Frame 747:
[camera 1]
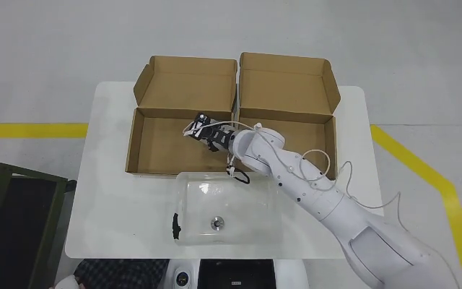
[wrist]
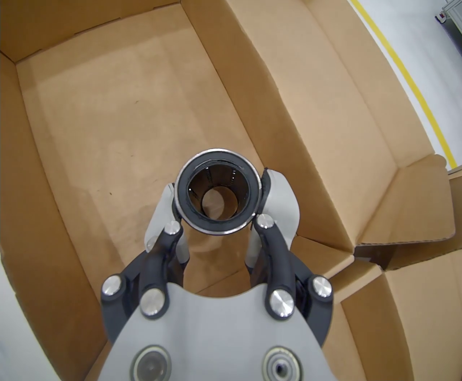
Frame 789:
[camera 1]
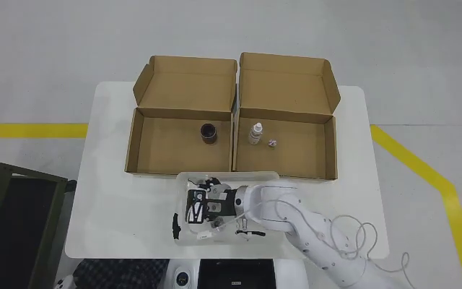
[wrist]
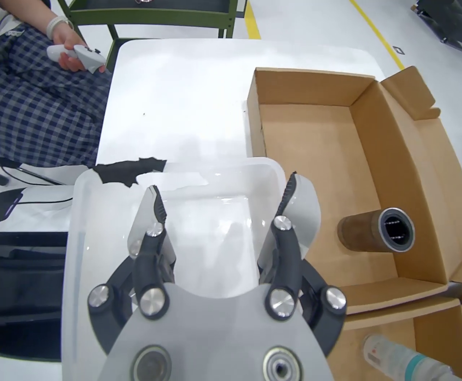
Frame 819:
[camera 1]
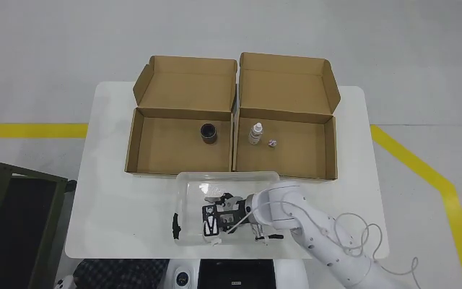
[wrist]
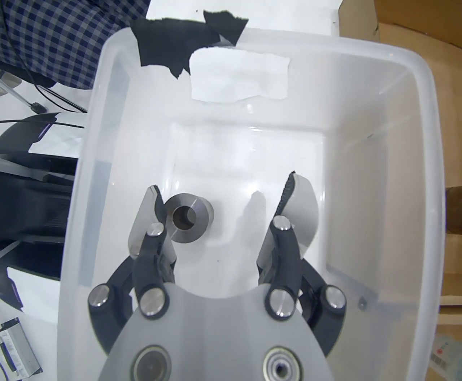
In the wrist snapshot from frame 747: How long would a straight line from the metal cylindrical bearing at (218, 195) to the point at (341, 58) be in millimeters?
275 mm
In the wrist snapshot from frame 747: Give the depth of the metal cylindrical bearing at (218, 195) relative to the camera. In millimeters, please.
176 mm
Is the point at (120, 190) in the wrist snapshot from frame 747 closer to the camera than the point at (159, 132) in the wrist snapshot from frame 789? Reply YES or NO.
YES
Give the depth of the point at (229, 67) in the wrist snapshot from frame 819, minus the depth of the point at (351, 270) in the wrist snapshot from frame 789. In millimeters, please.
-119 mm
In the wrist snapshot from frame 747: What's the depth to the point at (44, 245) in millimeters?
126 mm
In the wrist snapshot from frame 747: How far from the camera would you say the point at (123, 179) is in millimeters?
168 mm
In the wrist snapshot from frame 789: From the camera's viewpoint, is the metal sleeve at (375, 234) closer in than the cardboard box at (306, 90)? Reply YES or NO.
YES
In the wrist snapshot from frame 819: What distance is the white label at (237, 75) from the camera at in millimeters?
120 mm
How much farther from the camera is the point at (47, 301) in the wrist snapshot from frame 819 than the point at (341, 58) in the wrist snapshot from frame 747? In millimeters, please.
158 mm
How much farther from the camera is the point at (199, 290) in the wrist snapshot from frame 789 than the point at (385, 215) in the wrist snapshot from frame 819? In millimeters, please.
113 mm
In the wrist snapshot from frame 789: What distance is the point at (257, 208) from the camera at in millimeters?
243 mm
